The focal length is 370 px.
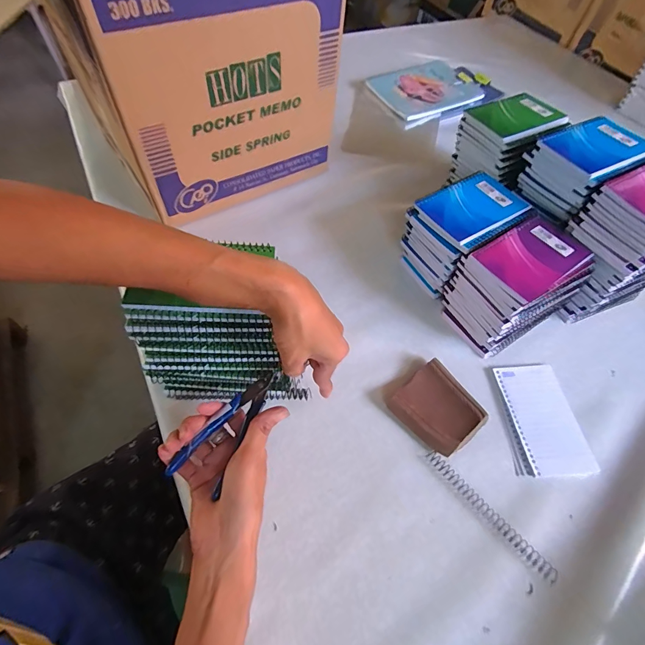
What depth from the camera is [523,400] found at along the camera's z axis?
446 millimetres

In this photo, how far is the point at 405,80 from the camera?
822 mm

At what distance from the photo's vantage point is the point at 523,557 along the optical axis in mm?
356

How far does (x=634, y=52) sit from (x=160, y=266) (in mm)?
1295

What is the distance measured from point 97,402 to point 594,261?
1423 mm

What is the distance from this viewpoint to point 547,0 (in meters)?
1.080

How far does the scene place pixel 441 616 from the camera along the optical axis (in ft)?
1.077

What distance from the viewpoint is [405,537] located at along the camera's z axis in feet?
1.188

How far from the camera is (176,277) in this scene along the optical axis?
9.90 inches

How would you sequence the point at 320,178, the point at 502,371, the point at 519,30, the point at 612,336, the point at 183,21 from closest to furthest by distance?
the point at 183,21 → the point at 502,371 → the point at 612,336 → the point at 320,178 → the point at 519,30

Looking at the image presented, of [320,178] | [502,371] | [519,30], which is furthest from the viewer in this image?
[519,30]

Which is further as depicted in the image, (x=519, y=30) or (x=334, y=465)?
(x=519, y=30)

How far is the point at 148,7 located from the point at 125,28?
0.030m

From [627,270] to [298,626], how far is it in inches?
19.69

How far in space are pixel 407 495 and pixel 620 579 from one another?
0.206m

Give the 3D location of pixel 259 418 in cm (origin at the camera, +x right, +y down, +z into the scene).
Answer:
(-5.6, 8.6, 32.9)

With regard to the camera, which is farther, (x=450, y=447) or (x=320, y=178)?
(x=320, y=178)

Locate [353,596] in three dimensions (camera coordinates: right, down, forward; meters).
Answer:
(0.028, 0.247, 0.331)

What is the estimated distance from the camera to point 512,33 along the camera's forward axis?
1.106 m

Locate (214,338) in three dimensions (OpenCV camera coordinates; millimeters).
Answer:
(-101, 15, 346)

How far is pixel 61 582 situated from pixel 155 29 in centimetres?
56.9

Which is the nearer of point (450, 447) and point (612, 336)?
point (450, 447)

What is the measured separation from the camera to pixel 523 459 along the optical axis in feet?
1.342
